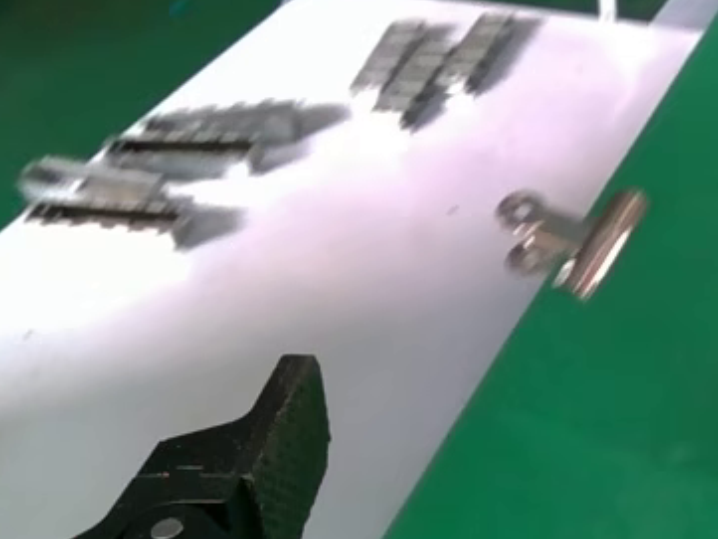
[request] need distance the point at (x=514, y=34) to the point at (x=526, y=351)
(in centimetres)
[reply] 44.4
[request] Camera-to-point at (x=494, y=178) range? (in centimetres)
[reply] 59.9
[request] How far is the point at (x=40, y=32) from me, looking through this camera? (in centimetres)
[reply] 264.1
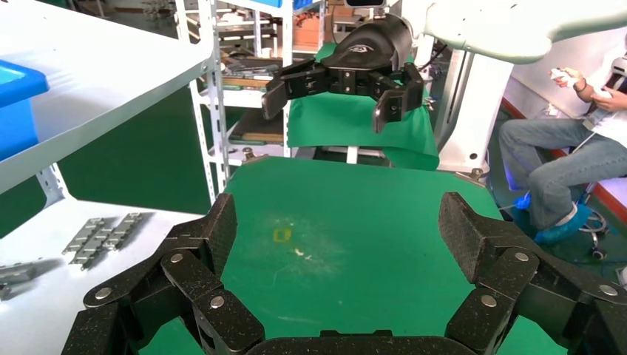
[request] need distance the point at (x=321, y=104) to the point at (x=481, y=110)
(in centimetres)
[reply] 88.7
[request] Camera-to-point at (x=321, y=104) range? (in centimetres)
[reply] 125.4
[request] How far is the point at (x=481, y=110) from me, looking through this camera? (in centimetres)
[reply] 160.6
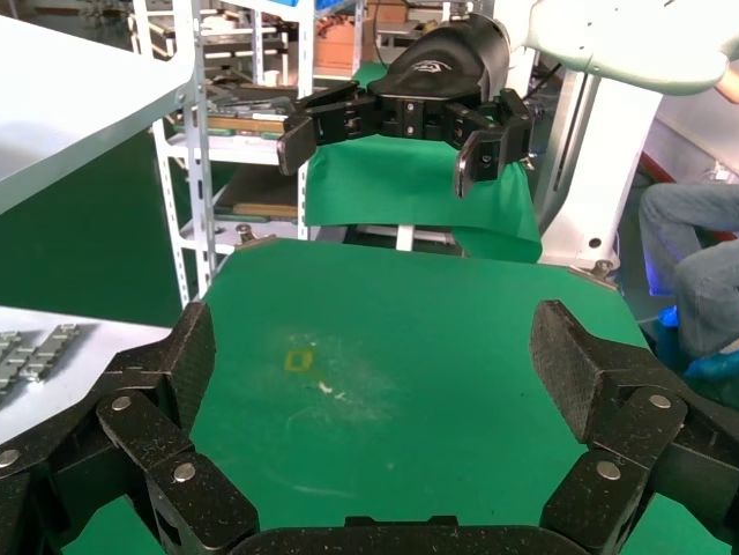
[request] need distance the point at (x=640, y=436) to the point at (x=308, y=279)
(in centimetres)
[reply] 61.2
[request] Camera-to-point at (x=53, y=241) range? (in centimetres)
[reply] 210.5
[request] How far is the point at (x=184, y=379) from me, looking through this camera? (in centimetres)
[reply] 12.5
